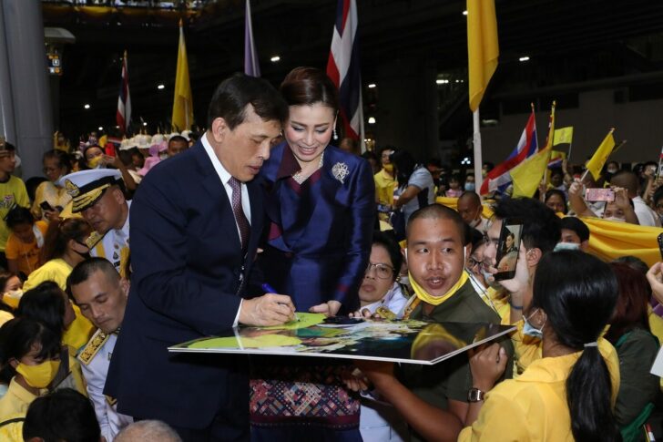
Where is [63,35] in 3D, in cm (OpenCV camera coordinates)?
(-533, -369, 1479)

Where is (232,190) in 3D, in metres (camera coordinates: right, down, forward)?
(-0.37, -0.12, 2.79)

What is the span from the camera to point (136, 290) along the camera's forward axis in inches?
106

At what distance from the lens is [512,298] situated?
315cm

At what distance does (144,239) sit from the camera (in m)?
2.62

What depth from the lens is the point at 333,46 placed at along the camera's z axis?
8.97 meters

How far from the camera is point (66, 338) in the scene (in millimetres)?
5031

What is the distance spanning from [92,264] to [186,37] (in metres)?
25.1

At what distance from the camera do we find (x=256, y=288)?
3271 millimetres

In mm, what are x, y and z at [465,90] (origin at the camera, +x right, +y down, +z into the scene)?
(5638, -5466, 31250)

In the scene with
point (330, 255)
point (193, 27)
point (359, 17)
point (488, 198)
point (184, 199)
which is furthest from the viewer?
point (193, 27)

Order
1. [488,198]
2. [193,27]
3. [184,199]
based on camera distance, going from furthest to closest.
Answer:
[193,27] > [488,198] > [184,199]

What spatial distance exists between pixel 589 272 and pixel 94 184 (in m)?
3.49

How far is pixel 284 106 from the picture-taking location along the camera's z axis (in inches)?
110

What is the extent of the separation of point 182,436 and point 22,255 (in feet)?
18.5

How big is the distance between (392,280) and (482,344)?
6.65 feet

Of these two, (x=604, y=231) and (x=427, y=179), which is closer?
(x=604, y=231)

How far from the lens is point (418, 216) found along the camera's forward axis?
3020 millimetres

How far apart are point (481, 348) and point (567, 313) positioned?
1.01ft

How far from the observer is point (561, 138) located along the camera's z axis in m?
8.97

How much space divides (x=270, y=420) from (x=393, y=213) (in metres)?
6.33

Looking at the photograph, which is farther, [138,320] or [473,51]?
[473,51]
